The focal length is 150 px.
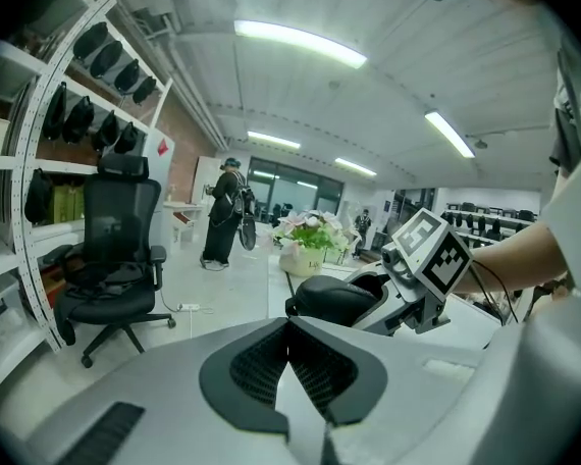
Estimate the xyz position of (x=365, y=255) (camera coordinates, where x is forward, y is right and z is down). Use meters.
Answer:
(4.585, 2.385, 0.720)

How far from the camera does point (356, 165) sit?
11.884 feet

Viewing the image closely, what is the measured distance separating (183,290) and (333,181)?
4.73m

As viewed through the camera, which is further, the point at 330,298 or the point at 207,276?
the point at 207,276

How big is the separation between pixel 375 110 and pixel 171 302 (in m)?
3.62

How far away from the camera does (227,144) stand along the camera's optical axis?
420.3 cm

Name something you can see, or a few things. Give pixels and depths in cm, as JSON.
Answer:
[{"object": "case", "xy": [334, 298], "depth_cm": 16.7}, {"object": "person", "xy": [226, 213], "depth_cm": 186.1}]

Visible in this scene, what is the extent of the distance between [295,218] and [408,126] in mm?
3089

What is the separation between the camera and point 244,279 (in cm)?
184.8

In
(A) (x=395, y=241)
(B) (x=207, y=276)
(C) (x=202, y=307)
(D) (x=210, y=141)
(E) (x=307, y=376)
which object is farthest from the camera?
(D) (x=210, y=141)

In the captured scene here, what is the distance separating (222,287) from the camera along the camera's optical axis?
5.157 feet

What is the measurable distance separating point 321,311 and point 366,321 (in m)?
0.05

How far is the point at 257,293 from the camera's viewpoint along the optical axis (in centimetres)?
164.1

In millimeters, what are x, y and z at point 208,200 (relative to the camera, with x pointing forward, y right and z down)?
(3416, -1973, -787)

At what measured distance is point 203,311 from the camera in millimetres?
1109

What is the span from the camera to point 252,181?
4.56m

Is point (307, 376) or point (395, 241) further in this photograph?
point (395, 241)

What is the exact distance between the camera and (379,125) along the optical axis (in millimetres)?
2256
